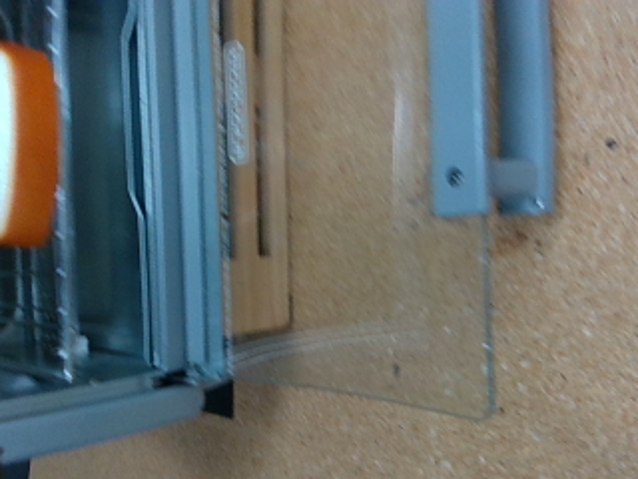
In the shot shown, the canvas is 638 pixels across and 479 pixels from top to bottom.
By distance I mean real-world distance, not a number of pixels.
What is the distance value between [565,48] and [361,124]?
0.112 metres

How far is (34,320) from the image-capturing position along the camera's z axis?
1.533ft

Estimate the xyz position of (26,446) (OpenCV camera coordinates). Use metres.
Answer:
(-0.132, 0.091, 0.268)

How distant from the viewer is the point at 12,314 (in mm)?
469

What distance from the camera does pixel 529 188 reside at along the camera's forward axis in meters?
0.235

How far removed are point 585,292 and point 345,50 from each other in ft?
0.592

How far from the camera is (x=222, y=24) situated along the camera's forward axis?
33.1 cm

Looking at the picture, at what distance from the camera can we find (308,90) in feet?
1.179

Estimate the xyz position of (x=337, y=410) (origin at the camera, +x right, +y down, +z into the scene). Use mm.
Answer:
(5, 98, 350)

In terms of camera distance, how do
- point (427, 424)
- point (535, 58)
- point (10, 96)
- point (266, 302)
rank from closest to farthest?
1. point (535, 58)
2. point (10, 96)
3. point (427, 424)
4. point (266, 302)

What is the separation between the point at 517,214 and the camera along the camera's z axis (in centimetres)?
24.4

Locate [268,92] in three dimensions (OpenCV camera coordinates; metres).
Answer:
(-0.037, -0.087, 0.365)

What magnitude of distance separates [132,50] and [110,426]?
0.196 meters

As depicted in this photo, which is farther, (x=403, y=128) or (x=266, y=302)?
(x=266, y=302)

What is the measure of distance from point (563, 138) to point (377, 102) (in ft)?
0.339

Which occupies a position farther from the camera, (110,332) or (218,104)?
(110,332)

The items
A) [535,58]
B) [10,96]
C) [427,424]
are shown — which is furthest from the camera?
[427,424]

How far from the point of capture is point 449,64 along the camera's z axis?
0.723ft

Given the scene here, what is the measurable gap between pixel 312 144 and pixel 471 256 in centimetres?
12.3

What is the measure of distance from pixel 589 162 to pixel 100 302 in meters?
0.294

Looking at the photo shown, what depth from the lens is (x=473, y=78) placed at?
21.4 cm

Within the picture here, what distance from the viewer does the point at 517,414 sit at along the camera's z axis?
0.887 ft
